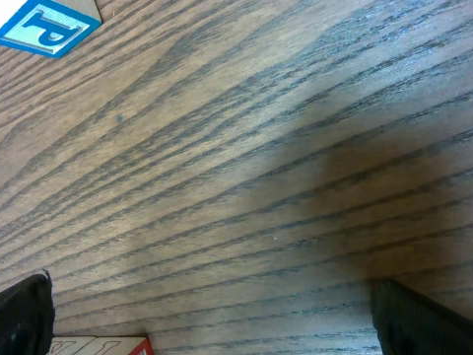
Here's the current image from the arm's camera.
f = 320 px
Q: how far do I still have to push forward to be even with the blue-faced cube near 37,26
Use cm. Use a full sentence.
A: Only counting the approach direction, the blue-faced cube near 37,26 is forward of the fingertip plane by 5.5 cm.
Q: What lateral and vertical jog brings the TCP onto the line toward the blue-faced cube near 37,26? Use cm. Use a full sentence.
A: For a straight-on approach to the blue-faced cube near 37,26, shift the end effector 6.7 cm to the left and 7.3 cm up.
